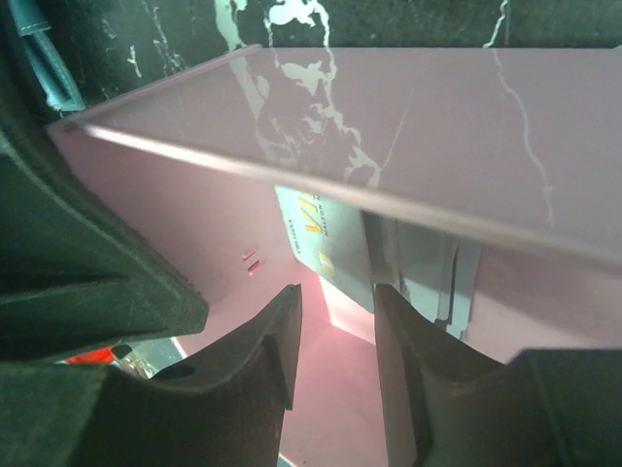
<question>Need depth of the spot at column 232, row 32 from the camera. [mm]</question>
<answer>I'd estimate 158 mm.</answer>
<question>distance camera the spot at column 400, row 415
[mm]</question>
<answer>Somewhere near 74 mm.</answer>
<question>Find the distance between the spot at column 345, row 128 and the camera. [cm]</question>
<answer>Close to 7.9 cm.</answer>
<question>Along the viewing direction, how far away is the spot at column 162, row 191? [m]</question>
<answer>0.131 m, roughly.</answer>
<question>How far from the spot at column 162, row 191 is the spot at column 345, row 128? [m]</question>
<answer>My estimate is 0.074 m.</answer>
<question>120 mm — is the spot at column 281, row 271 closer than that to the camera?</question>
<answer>Nope</answer>
